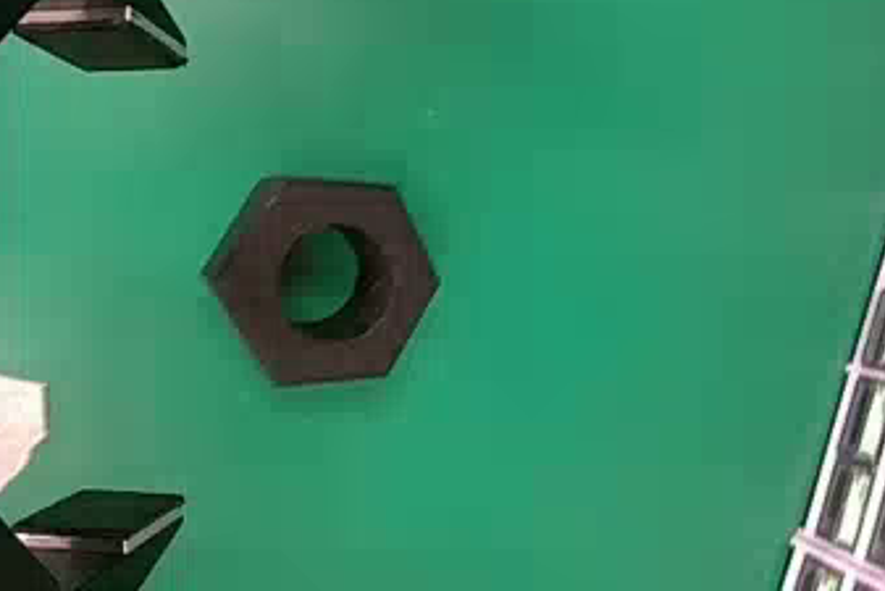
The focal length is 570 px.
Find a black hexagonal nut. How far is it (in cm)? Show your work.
Location: (345, 348)
Edges: (208, 282), (437, 282)
Size in the image = 437 - 208 = 229 px
True size ≈ 9.7 cm
Depth = focal length × true size / size in the image = 570 × 9.7 / 229 = 24.1 cm
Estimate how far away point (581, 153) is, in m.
0.357
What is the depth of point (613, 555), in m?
0.410
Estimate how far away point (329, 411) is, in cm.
29.6
